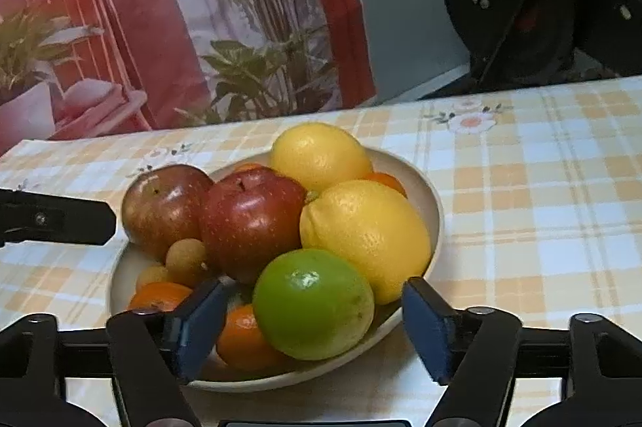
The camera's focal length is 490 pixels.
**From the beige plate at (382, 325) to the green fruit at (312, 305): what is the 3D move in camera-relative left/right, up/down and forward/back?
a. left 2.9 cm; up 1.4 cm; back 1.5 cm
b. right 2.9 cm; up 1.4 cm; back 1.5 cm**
a

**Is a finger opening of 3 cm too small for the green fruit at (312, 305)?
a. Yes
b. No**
a

